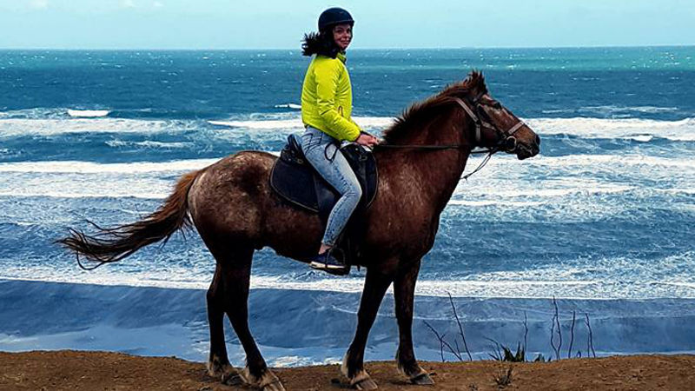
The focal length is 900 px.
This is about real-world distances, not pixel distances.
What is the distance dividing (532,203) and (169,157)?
14.8 meters

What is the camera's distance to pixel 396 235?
707 cm

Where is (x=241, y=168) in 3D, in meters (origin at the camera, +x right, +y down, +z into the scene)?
(-0.83, -0.21, 7.10)

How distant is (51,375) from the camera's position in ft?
25.2

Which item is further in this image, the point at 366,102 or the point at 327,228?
the point at 366,102

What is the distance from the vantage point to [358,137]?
6.84 m

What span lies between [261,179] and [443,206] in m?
1.52

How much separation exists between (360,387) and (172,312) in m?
6.49

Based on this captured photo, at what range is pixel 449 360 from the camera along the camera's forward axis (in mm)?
11734

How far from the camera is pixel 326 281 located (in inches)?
587

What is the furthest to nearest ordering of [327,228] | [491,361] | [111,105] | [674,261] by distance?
[111,105]
[674,261]
[491,361]
[327,228]

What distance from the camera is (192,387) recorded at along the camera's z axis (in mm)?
7445

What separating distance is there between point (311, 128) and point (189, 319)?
6.82 m

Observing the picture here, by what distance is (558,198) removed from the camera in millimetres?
22328

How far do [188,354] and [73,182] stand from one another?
15.2m

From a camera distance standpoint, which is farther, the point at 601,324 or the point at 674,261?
the point at 674,261

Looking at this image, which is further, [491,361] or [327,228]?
[491,361]

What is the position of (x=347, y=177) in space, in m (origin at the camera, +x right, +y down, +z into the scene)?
(0.00, -0.14, 6.88)

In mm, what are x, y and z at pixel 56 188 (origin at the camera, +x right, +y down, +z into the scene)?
(-7830, -198, 24156)

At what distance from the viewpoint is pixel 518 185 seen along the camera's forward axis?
24172 millimetres

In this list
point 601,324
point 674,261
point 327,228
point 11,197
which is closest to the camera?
point 327,228

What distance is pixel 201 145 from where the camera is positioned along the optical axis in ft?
118

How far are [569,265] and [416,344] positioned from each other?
4995 mm
